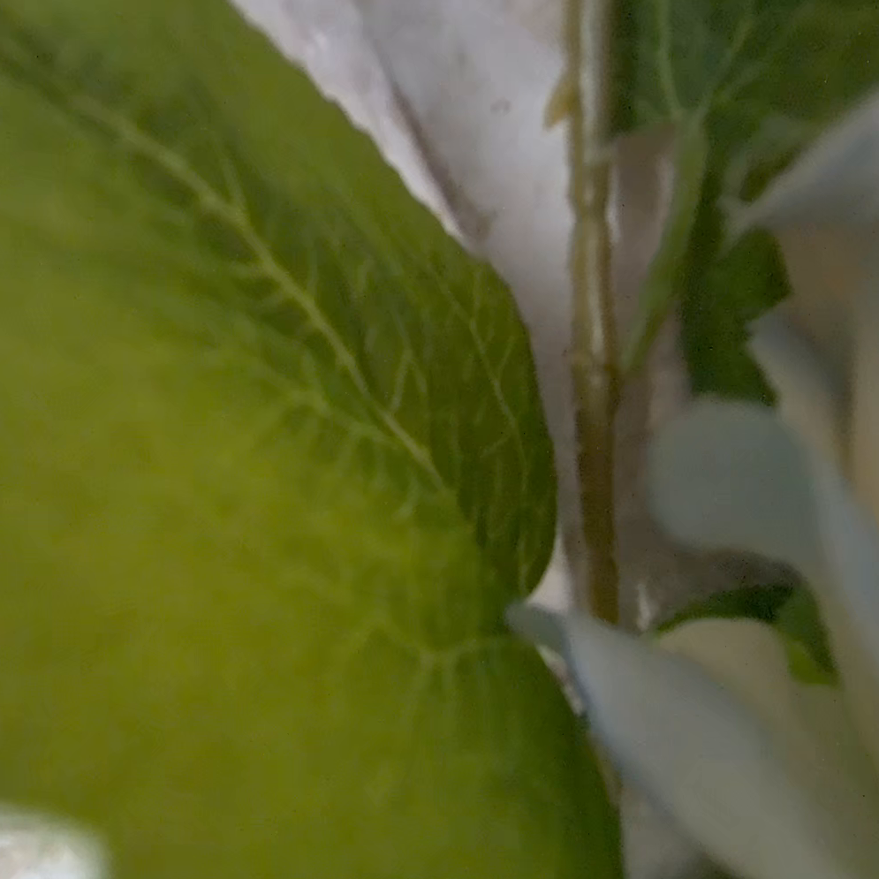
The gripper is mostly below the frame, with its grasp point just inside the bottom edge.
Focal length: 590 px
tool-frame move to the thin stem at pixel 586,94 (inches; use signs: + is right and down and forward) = (0.7, -3.9, 0.8)
